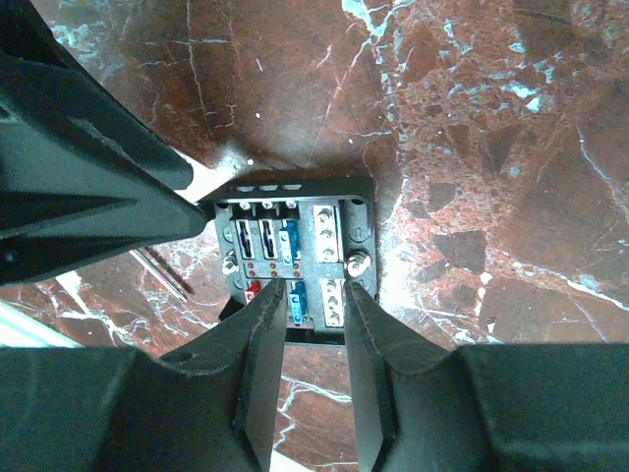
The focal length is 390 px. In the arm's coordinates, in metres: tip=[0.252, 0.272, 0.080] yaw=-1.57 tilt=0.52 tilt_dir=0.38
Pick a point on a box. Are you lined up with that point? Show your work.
Box: pixel (295, 236)
Where the gripper would land: (324, 242)
Error right in the image ≈ -0.015 m
Error up in the image ≈ 0.002 m
Image right, in the arm's axes = (cos(yaw), sin(yaw)) = (cos(-1.57), sin(-1.57)) = (0.001, -1.000)
Image up, in the arm's axes = (-sin(yaw), cos(yaw)) = (1.000, 0.001)
Move = error right × image right + error up × image up = -0.015 × (0.001, -1.000) + 0.002 × (1.000, 0.001) = (0.002, 0.015) m
Goal = tip + move = (0.252, 0.272) + (0.002, 0.015) = (0.254, 0.287) m
Length of the move = √(0.002² + 0.015²) = 0.015 m
Lined up (within 0.02 m)? 0.015 < 0.02, so yes
